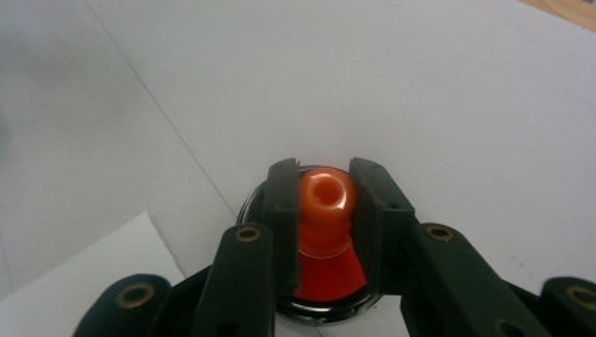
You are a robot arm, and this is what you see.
The range from the camera to the stamp seen at (323, 201) is 0.093 metres.
The z-distance from the camera to the spot at (445, 105) is 0.192 metres.
Along the camera's viewing axis, the spot at (473, 171) is 0.163 metres out.
Depth comparison of the spot at (494, 159) and the spot at (550, 255): the farther is the spot at (494, 159).
For the spot at (562, 202) versus the spot at (187, 63), the deeper object is the spot at (187, 63).
The spot at (457, 114) has a depth from the camera of 0.187 metres.
Between the stamp seen at (323, 201) and the spot at (445, 105), the distance is 0.138 metres.
